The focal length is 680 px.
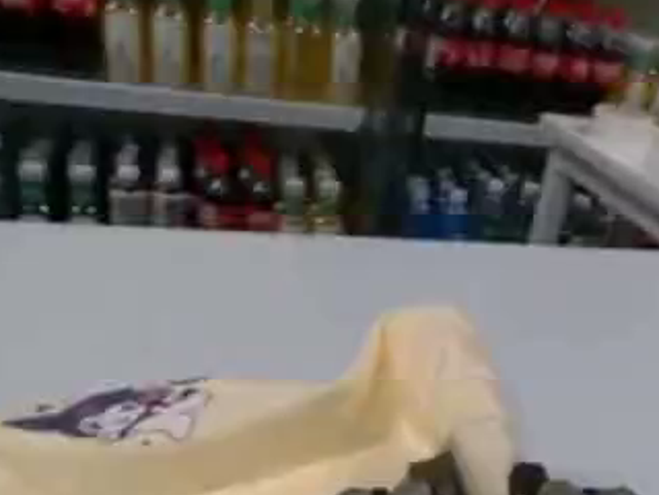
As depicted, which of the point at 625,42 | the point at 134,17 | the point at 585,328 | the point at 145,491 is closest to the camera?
the point at 145,491

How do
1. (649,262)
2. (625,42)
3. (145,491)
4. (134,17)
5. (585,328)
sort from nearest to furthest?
1. (145,491)
2. (585,328)
3. (649,262)
4. (134,17)
5. (625,42)

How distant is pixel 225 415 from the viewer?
0.294 meters

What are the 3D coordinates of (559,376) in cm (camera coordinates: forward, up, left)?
(39.3, -7.8, -13.9)

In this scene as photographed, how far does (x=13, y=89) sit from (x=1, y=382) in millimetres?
922

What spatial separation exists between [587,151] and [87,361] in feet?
2.787

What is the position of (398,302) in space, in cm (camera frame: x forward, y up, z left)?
(45.8, -3.7, -4.7)

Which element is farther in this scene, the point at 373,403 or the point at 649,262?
the point at 649,262

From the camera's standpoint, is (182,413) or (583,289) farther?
(583,289)

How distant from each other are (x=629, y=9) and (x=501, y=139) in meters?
0.597

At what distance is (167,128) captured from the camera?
4.665 feet

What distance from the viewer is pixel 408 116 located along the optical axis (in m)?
1.196

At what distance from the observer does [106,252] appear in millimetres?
470

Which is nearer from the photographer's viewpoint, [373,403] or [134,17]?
[373,403]

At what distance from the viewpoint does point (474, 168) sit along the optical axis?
1.473 m

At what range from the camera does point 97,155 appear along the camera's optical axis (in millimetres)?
1332

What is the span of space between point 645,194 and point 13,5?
97.0 centimetres

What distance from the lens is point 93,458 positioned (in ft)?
0.901

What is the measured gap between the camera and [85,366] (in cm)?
35.8

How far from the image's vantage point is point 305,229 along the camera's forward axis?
52.95 inches

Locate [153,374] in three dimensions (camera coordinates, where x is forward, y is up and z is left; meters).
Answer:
(0.358, -0.065, 0.088)

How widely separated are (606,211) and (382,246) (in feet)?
3.390

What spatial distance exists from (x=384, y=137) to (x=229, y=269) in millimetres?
794
